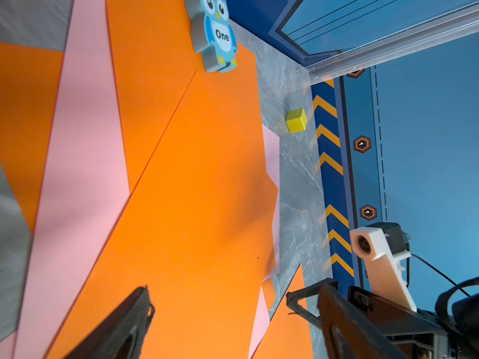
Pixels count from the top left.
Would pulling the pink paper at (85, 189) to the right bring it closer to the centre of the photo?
Yes

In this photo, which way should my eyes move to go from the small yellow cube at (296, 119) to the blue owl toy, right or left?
Left

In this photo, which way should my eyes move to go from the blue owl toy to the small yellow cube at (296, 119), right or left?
Right

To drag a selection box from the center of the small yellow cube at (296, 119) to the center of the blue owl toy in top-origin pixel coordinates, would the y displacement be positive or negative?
Negative

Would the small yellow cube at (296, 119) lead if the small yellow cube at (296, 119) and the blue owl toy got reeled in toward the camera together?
No

